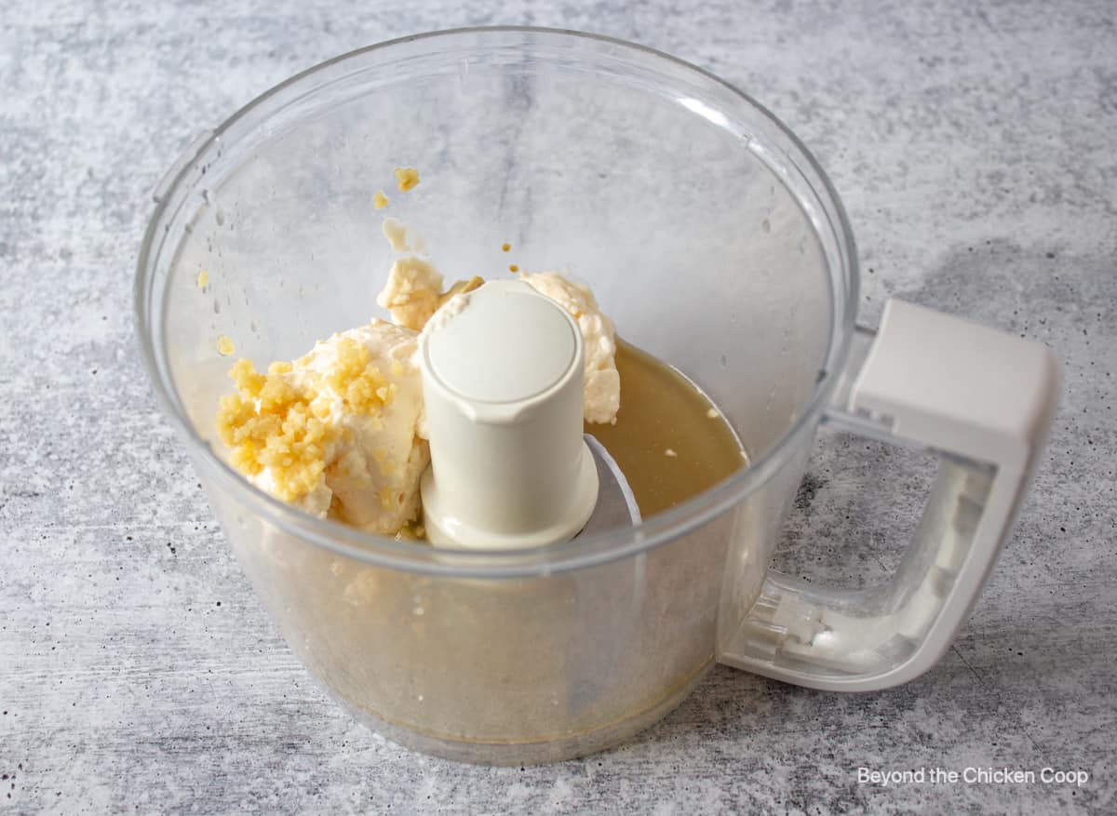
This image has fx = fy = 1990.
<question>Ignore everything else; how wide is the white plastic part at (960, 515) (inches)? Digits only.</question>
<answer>2.1</answer>
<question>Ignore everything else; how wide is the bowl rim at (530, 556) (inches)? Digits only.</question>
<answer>6.7</answer>
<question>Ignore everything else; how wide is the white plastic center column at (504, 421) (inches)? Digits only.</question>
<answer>1.6</answer>
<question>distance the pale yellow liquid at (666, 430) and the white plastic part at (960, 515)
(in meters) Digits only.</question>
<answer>0.142</answer>
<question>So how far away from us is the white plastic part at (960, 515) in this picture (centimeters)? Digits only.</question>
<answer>50.2</answer>
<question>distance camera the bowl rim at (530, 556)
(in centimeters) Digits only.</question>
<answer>47.8</answer>
